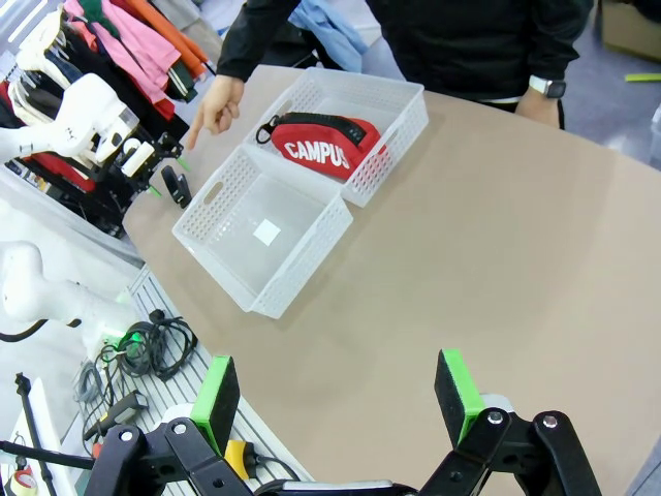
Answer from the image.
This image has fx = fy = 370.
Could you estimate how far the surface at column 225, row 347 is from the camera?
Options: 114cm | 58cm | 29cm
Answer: 58cm
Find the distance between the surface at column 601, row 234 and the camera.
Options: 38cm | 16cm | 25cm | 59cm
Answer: 38cm
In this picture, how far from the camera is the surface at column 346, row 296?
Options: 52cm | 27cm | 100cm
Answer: 52cm
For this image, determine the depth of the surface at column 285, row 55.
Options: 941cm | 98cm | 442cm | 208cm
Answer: 208cm
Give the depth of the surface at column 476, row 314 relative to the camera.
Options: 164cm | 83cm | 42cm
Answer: 42cm
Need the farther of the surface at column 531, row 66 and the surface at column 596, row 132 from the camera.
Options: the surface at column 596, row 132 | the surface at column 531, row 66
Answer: the surface at column 596, row 132
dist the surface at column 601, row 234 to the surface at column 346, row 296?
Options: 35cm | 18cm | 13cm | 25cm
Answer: 35cm
